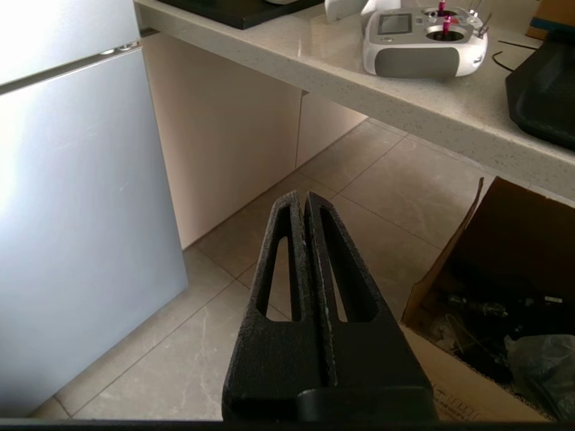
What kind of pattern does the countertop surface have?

Fine speckles on a light background

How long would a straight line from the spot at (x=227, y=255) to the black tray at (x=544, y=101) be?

101.3 centimeters

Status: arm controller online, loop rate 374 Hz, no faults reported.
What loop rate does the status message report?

The reported loop rate is 374 Hz.

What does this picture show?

It shows a robot gripper's view of an indoor space with a light counter holding a remote controller, a silvery refrigerator on the left, and an open cardboard box of assorted items on the right.

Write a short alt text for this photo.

A black gripper points down toward a tiled floor between a silvery fridge and an open cardboard box.

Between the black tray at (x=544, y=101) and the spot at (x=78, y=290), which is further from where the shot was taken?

The spot at (x=78, y=290)

